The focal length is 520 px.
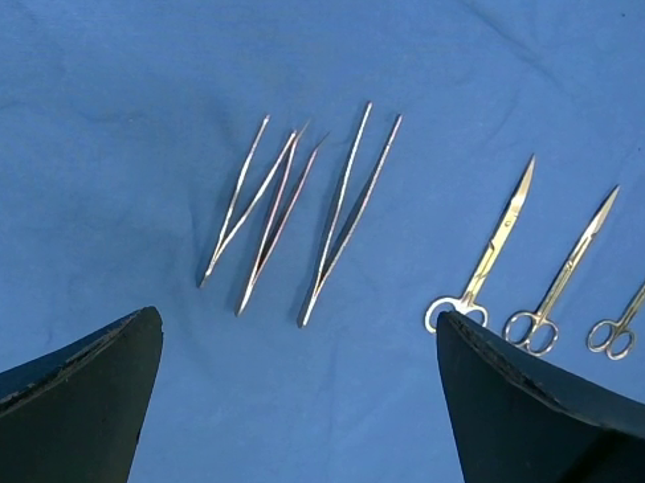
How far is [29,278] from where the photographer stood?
10.34 inches

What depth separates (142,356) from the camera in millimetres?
130

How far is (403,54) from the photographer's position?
289 millimetres

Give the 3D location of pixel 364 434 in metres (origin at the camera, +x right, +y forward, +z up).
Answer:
(0.031, 0.371, -0.140)

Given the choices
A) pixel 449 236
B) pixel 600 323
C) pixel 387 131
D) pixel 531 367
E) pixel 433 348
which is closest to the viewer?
pixel 531 367

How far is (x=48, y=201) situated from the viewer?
0.834 ft

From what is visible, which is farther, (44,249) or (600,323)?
(600,323)

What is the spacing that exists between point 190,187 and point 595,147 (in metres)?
0.269

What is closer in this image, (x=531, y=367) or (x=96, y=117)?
(x=531, y=367)

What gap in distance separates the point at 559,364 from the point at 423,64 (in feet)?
0.879

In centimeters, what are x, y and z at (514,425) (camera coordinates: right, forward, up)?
(3.4, 9.1, -3.3)

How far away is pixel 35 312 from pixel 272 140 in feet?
0.506

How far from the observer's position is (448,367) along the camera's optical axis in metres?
0.139

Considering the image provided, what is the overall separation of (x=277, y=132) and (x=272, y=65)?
0.112 ft

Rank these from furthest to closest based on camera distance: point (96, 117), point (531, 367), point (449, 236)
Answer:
1. point (449, 236)
2. point (96, 117)
3. point (531, 367)

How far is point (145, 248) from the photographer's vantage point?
0.909 ft

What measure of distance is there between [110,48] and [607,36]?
0.292m

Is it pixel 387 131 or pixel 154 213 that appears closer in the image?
pixel 154 213

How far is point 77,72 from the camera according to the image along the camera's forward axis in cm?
24.1

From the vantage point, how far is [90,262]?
27.0 cm

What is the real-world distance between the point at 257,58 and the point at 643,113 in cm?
26.8

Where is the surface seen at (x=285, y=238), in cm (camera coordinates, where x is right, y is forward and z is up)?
(-2.1, 30.2, 0.1)

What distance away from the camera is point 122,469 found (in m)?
0.118
